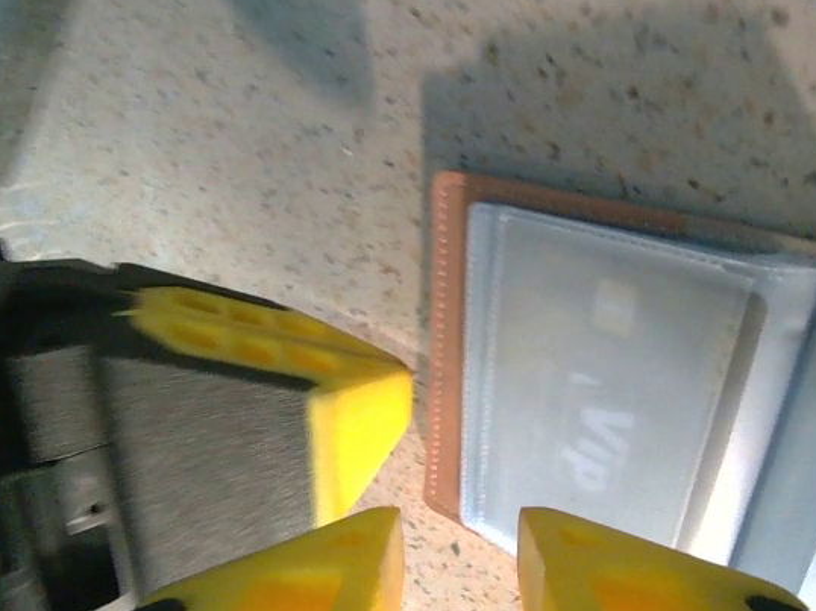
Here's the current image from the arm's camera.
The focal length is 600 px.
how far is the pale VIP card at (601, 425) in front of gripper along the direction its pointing 1.4 inches along the approach axis.
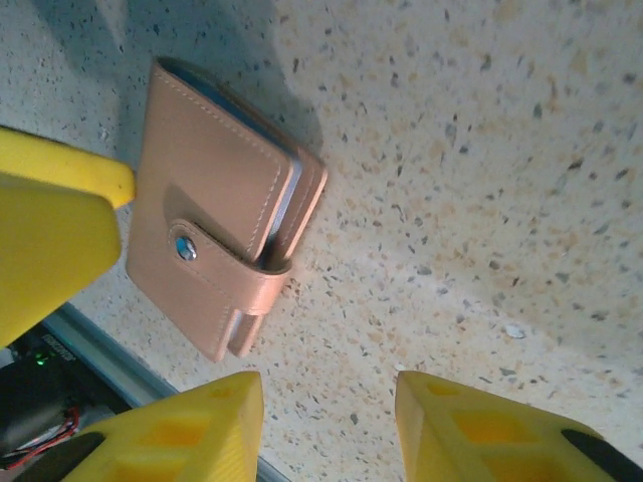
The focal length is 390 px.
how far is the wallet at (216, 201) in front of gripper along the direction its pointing 2.4 inches along the approach axis.
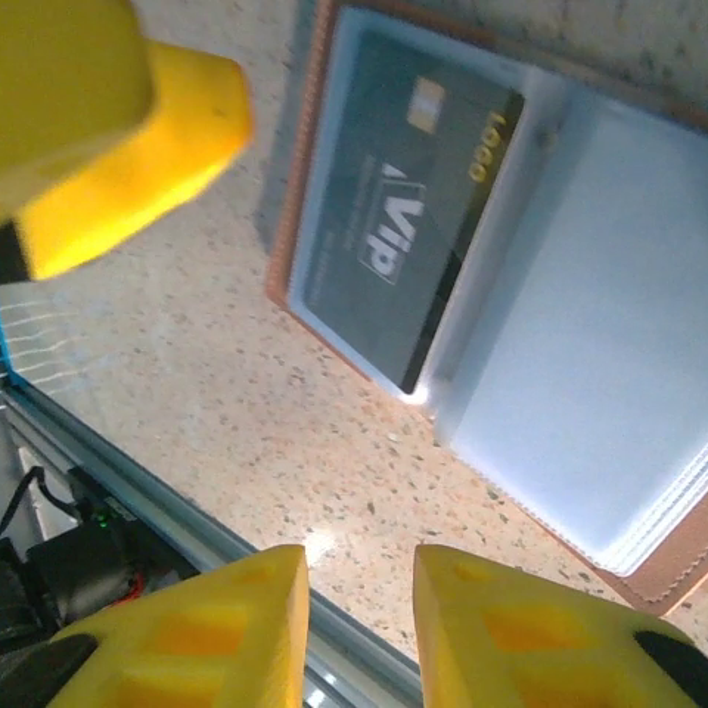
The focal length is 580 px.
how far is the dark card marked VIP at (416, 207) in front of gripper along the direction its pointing 3.3 inches along the approach axis.
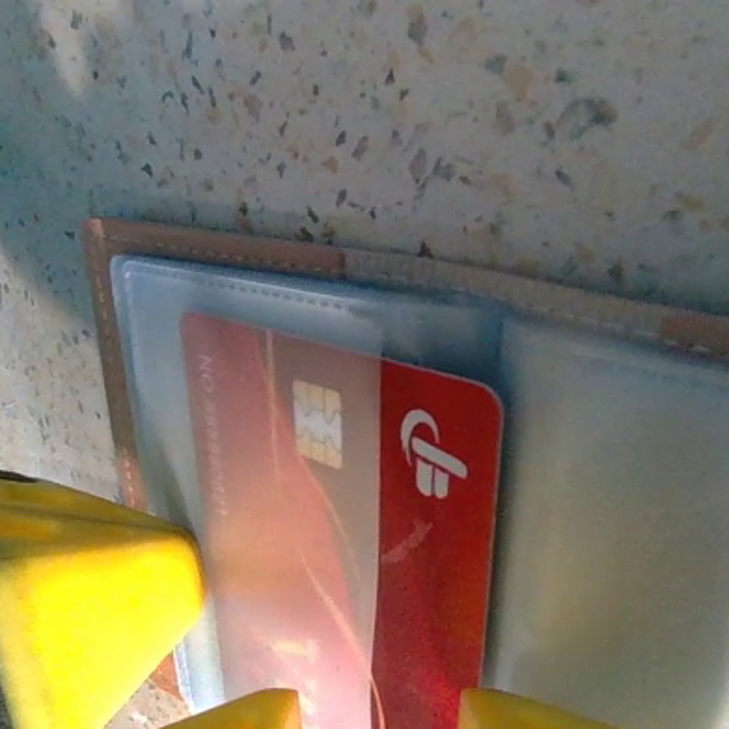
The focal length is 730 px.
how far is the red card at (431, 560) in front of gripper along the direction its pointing 0.4 inches along the approach axis.
